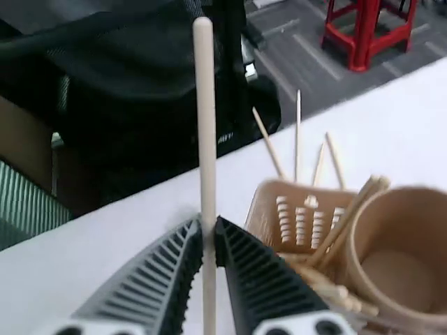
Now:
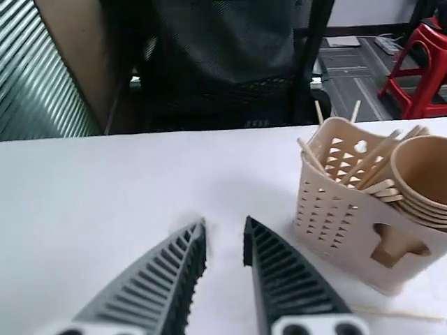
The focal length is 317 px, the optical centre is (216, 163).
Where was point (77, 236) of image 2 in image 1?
out of view
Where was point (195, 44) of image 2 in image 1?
[102, 82]
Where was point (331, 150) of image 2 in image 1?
[279, 209]
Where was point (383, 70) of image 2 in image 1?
[318, 15]
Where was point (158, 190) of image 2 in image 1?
hidden
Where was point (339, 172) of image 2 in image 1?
[298, 226]
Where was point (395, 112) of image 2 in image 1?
[341, 57]
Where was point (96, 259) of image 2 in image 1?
out of view
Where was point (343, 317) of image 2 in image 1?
on the gripper
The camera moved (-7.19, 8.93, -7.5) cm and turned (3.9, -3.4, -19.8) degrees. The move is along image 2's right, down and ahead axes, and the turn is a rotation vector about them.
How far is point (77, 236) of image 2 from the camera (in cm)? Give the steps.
In image 1: out of view, so can't triangulate
Depth ≈ 40.4 cm
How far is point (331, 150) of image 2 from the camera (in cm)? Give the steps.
In image 1: (279, 209)
Lens distortion: small
With the camera's turn undone = (279, 209) rotated by (-3.9, 3.4, 19.8) degrees = (276, 254)
Parallax in y = 254 − 150 = 104 px
Pixels from centre = 254 − 163 = 91 px
Depth = (focal length × move down − pixels from centre × move ahead) / parallax = (317 × 8.93 − 91 × (-7.5)) / 104 = (2830.81 − (-682.5)) / 104 = 3513.31 / 104 = 33.8 cm
